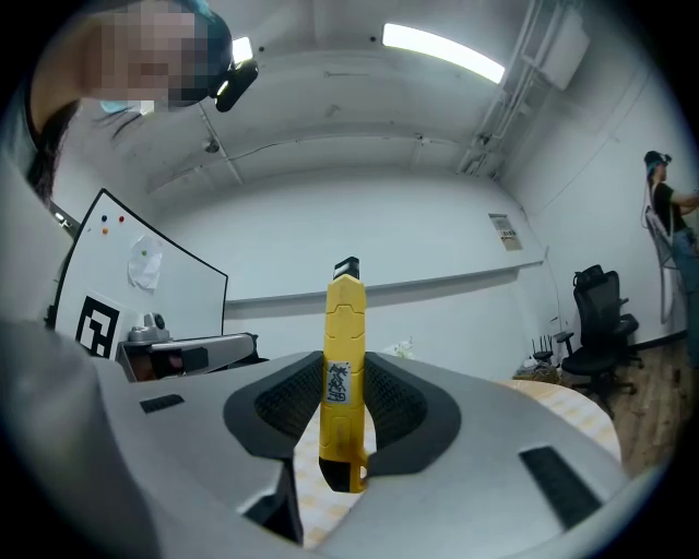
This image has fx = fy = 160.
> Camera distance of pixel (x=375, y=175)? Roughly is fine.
1.8 m
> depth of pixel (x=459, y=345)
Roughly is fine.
1.3 m
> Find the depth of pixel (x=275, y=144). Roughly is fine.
1.4 m
